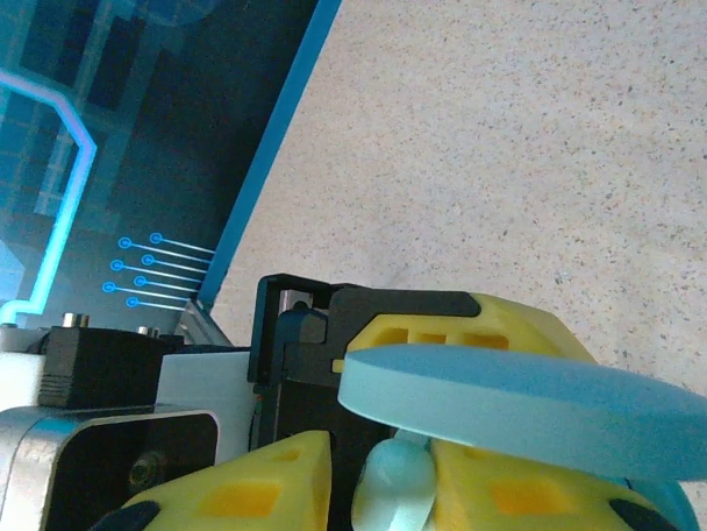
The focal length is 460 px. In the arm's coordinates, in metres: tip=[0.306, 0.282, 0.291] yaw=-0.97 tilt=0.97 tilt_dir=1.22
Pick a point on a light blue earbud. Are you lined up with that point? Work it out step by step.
Light blue earbud: pixel (390, 503)
Where the gripper would land if lowered straight down: (380, 453)
Offset right in the image: about 0.009 m
Offset up in the image: about -0.007 m
Image right, in the arm's axes = (cos(yaw), sin(yaw)) = (cos(-0.97), sin(-0.97)) = (0.565, -0.825)
Image up, in the arm's axes = (-sin(yaw), cos(yaw)) = (0.825, 0.565)
Move = offset right * image right + offset up * image up = 0.009 * (0.565, -0.825) + (-0.007) * (0.825, 0.565) = (-0.001, -0.011) m
New position = tip + move = (0.306, 0.282) + (-0.001, -0.011) = (0.305, 0.271) m
Distance to move = sqrt((-0.001)^2 + (-0.011)^2) = 0.011 m
Lined up (within 0.02 m)? 0.011 < 0.02, so yes
